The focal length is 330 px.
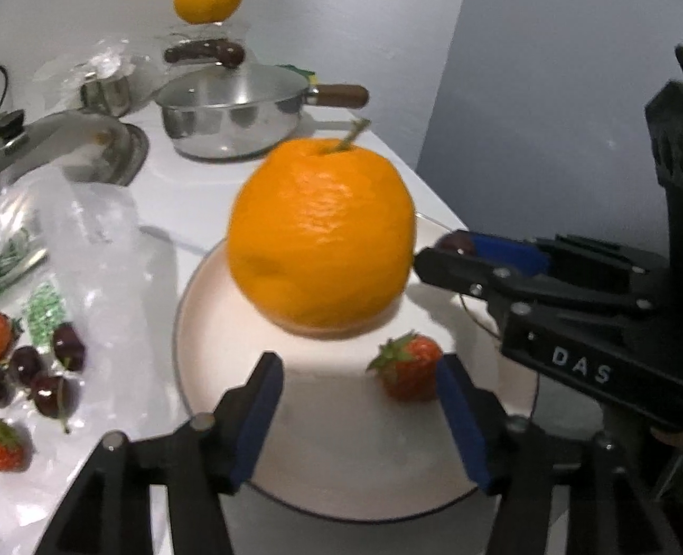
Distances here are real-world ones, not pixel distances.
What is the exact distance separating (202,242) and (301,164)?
132 mm

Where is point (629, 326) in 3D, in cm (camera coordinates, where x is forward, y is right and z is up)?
(7.2, 9.1, -1.5)

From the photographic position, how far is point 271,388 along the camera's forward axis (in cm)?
10.4

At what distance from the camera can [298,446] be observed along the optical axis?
130mm

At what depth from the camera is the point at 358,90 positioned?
0.32m

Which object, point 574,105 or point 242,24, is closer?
point 574,105

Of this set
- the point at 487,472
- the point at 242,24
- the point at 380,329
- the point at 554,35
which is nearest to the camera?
the point at 487,472

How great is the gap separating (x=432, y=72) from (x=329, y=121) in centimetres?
42.5

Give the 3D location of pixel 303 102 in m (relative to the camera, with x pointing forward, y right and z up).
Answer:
(0.313, -0.042, 0.189)

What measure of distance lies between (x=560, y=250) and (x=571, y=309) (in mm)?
63

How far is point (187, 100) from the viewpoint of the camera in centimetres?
26.8

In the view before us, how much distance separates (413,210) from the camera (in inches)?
5.55

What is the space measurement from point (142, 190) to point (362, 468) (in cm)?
28.7

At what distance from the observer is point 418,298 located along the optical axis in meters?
0.20

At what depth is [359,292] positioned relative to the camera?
12.8 centimetres

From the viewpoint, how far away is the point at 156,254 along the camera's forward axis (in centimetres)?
20.6

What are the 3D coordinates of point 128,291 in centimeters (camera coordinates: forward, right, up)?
(12.5, -9.8, -0.6)

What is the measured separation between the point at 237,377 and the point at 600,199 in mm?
381

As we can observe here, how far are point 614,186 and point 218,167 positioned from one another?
413 millimetres

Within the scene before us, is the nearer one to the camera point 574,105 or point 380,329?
point 380,329

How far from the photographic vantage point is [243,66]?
28.3 cm

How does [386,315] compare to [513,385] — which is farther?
[386,315]

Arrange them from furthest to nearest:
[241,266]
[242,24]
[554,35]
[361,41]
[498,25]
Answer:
[361,41] → [242,24] → [498,25] → [554,35] → [241,266]
